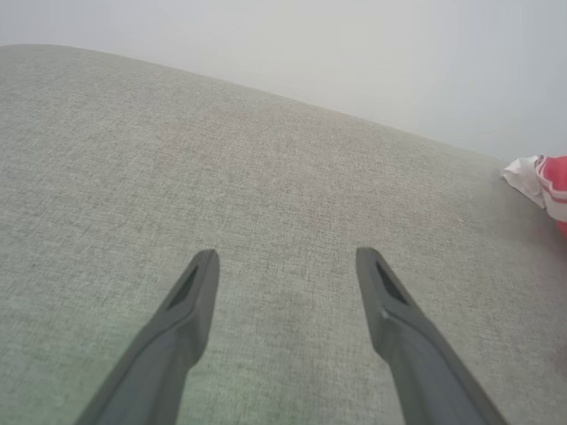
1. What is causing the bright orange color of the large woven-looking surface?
It isn't orange; it's greyish green.
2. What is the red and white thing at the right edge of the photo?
It looks like a piece of fabric, perhaps a garment, that is only partly in view.
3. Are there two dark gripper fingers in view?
Yes, there are two.
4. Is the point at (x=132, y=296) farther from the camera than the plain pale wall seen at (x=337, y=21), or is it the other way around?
I think the plain pale wall seen at (x=337, y=21).
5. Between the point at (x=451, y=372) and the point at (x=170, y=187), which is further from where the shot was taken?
The point at (x=170, y=187), I'd say.
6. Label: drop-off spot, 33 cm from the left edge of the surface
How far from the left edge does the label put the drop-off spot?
The label puts the drop-off spot 33 cm from the left edge.
